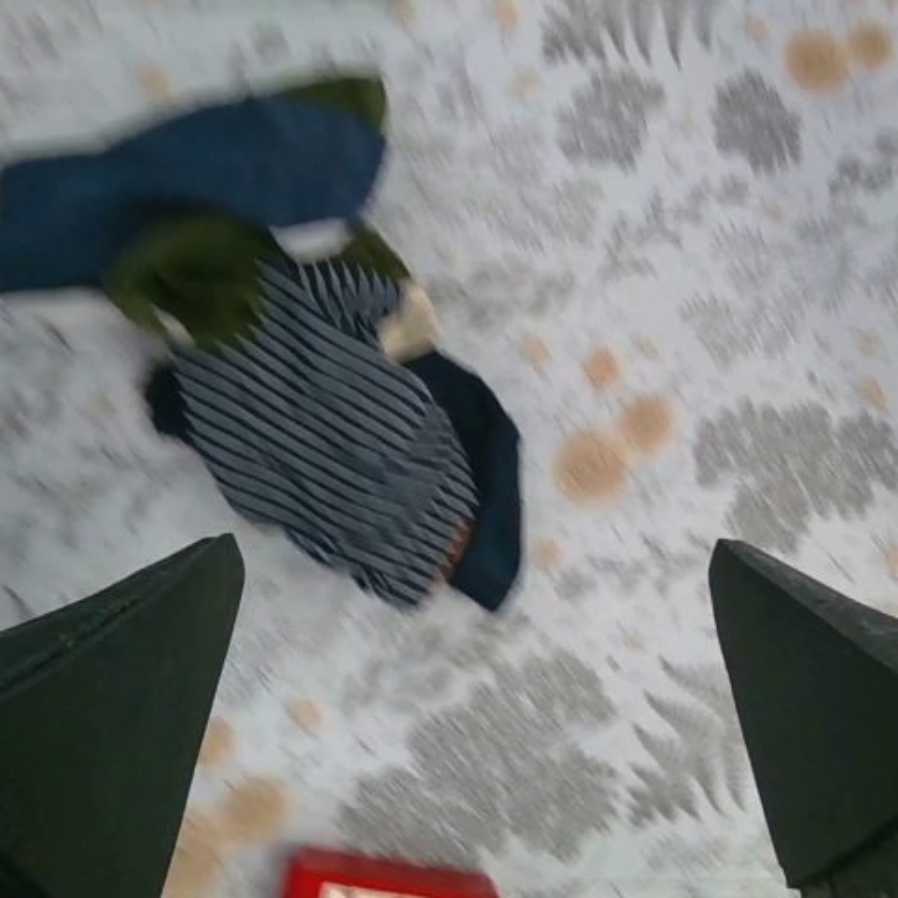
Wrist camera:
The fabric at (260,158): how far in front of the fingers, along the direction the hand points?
Roughly 8.6 in ahead of the tips.

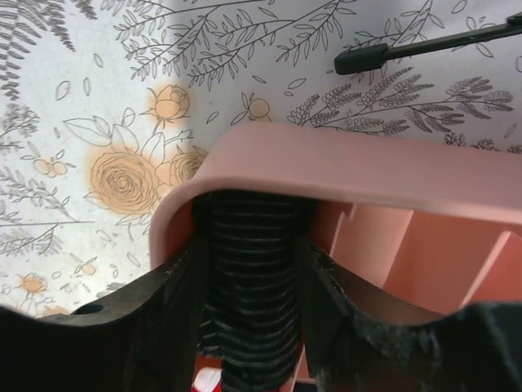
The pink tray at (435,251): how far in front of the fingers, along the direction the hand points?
Roughly 0.3 in ahead of the tips.

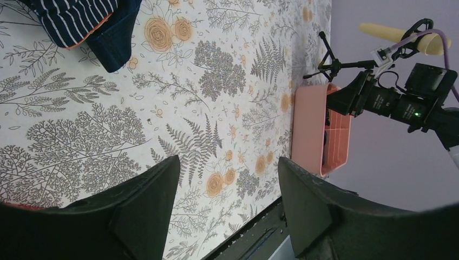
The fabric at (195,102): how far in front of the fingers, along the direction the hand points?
Roughly 6.6 in ahead of the tips.

